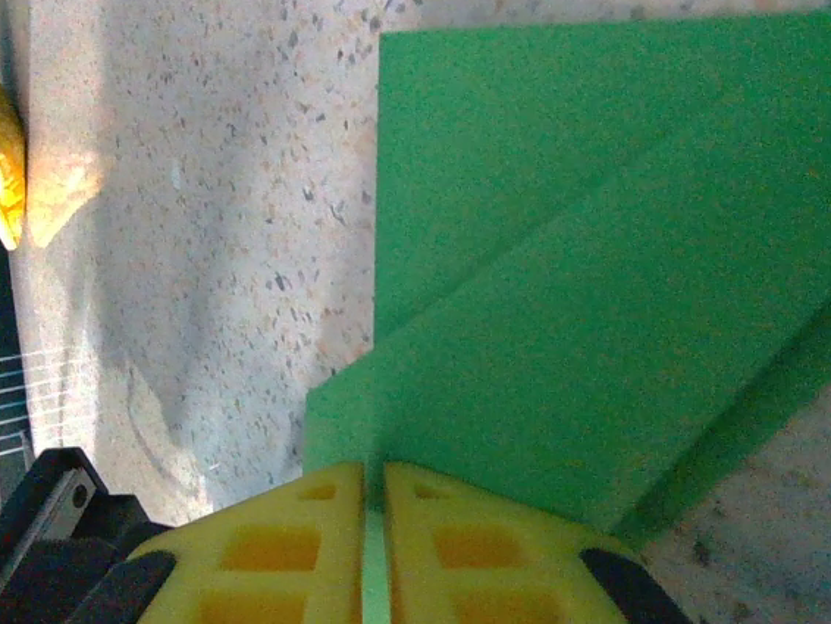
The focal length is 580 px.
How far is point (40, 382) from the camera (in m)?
0.504
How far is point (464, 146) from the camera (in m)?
0.079
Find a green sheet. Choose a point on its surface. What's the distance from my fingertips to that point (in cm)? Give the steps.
Where the fingertips would meet: at (373, 490), depth ≈ 9.3 cm
Green sheet: at (605, 226), depth ≈ 6.4 cm
Forward = object depth - fingertip depth = 6.4 - 9.3 = -2.9 cm
Right of the fingertips ≈ 2.5 cm
Down from the fingertips ≈ -4.0 cm
Total distance = sqrt(forward^2 + right^2 + down^2) = sqrt((-2.9)^2 + 2.5^2 + (-4.0)^2) = 5.5 cm
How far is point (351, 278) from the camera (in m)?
0.124
